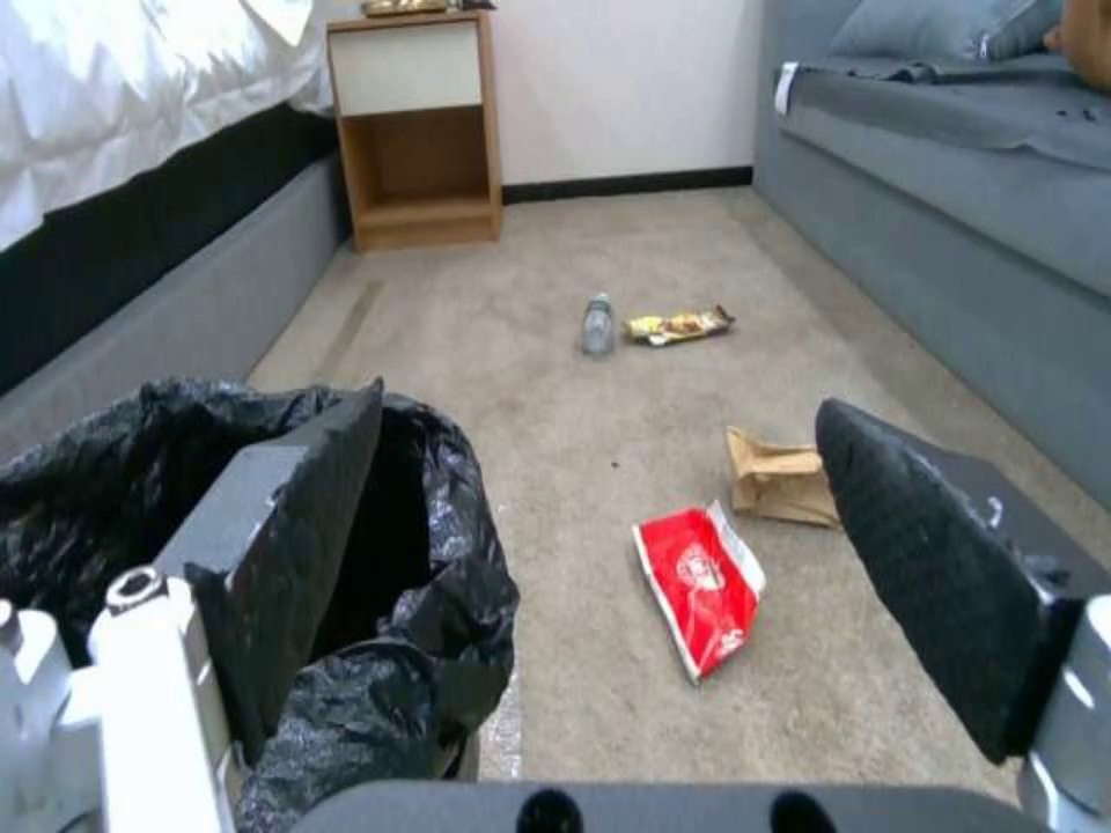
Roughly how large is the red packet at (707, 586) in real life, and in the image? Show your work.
Physical size ≈ 10.3 cm
Edges: (661, 606), (758, 565)
Size in pixels = √((758 - 661)² + (606 - 565)²) = 105 px
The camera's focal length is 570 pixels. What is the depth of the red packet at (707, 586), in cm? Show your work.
Depth = focal length · physical size / size in pixels = 570 · 10.3 / 105 = 55.9 cm
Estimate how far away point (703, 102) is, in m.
1.787
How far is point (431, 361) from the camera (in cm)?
107.1
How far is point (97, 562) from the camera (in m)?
0.330
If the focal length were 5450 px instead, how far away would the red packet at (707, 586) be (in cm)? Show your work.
Depth = focal length · physical size / size in pixels = 5450 · 10.3 / 105 = 534.6 cm
